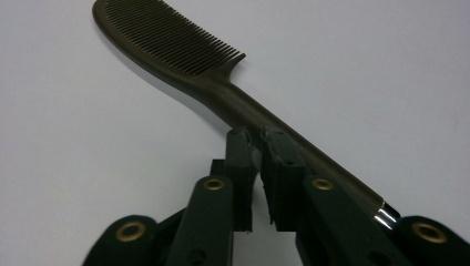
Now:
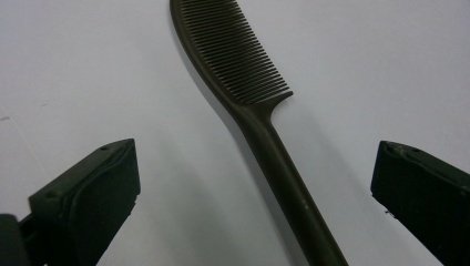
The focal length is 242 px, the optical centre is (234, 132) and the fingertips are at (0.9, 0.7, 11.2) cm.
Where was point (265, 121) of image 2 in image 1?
[223, 82]
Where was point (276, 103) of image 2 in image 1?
[231, 67]
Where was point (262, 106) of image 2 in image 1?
[215, 71]
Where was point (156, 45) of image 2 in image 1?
[89, 55]
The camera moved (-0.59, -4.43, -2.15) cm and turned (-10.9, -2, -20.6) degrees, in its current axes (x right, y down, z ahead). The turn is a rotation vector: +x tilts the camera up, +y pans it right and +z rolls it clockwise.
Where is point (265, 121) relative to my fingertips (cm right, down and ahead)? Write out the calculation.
Same point in image 1: (223, 82)
Lens distortion: small
With the camera's turn undone = (223, 82) rotated by (10.9, 2, 20.6) degrees = (259, 33)
Disparity in y = 33 - 121 = -88 px
Pixels from centre = 33 - 132 = -99 px
Depth = (focal length · move down - pixels from centre · move ahead) / disparity = (242 · (-4.43) - (-99) · (-2.15)) / (-88) = (-1072.06 - 212.85) / (-88) = -1284.91 / (-88) = 14.6 cm
Right of the camera = (x - centre x) · depth / focal length = (265 - 234) · 14.6 / 242 = 1.9 cm
Down from the camera = (y - centre y) · depth / focal length = (121 - 132) · 14.6 / 242 = -0.7 cm
From the fingertips = (right, down, depth) - fingertips = (1.9, -0.7, 14.6) - (0.9, 0.7, 11.2) = (1.0, -1.4, 3.4) cm
If I closed now, would that point be between the fingertips? no
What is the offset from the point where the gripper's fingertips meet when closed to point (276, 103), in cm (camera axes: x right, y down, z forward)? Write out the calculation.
Same point in image 1: (231, 67)
Lens distortion: small
With the camera's turn undone = (231, 67) rotated by (10.9, 2, 20.6) degrees = (273, 20)
Disparity in y = 20 - 103 = -83 px
Pixels from centre = 20 - 132 = -112 px
Depth = (focal length · move down - pixels from centre · move ahead) / disparity = (242 · (-4.43) - (-112) · (-2.15)) / (-83) = (-1072.06 - 240.8) / (-83) = -1312.86 / (-83) = 15.8 cm
Right of the camera = (x - centre x) · depth / focal length = (276 - 234) · 15.8 / 242 = 2.7 cm
Down from the camera = (y - centre y) · depth / focal length = (103 - 132) · 15.8 / 242 = -1.9 cm
From the fingertips = (right, down, depth) - fingertips = (2.7, -1.9, 15.8) - (0.9, 0.7, 11.2) = (1.8, -2.6, 4.6) cm
If I closed now, would that point be between the fingertips? no
